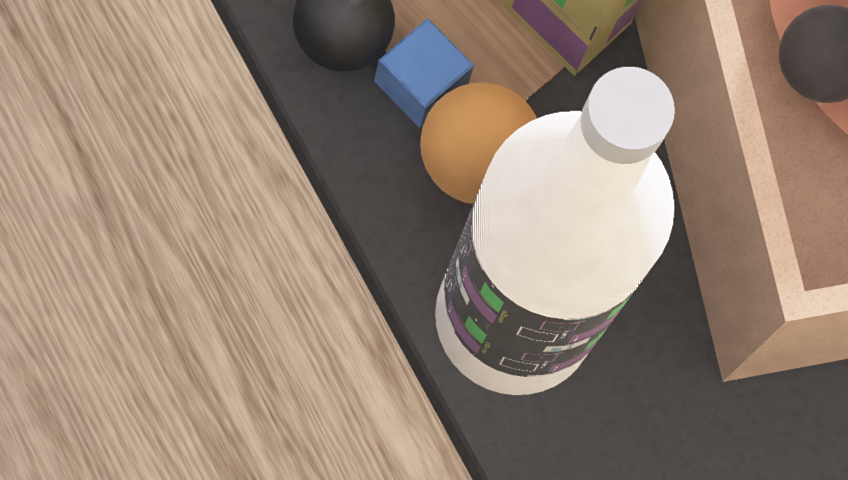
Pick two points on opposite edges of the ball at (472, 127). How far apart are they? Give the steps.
Real size ≈ 5.3 cm
Edge pixels: (434, 180), (503, 87)
Size in pixels = √((503 - 434)² + (180 - 87)²) = 116 px
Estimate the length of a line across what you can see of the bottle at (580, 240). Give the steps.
Real size ≈ 7.4 cm
Edge pixels: (486, 172), (639, 283)
Size in pixels = √((639 - 486)² + (283 - 172)²) = 189 px
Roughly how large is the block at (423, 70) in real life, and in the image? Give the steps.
Real size ≈ 4.1 cm
Edge pixels: (393, 100), (452, 43)
Size in pixels = √((452 - 393)² + (100 - 43)²) = 82 px
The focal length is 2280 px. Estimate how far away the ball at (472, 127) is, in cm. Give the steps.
Distance = focal length · real size / size in pixels = 2280 · 5.3 / 116 = 104.2 cm
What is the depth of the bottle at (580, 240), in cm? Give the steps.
Distance = focal length · real size / size in pixels = 2280 · 7.4 / 189 = 89.3 cm
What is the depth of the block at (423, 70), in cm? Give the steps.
Distance = focal length · real size / size in pixels = 2280 · 4.1 / 82 = 114.0 cm
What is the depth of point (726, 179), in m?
1.008
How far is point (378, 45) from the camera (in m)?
1.065
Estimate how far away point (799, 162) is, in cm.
110.2
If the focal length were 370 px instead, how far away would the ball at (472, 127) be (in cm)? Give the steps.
Distance = focal length · real size / size in pixels = 370 · 5.3 / 116 = 16.9 cm
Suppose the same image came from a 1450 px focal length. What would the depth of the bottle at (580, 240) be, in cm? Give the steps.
Distance = focal length · real size / size in pixels = 1450 · 7.4 / 189 = 56.8 cm
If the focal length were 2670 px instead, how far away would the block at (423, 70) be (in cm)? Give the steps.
Distance = focal length · real size / size in pixels = 2670 · 4.1 / 82 = 133.5 cm
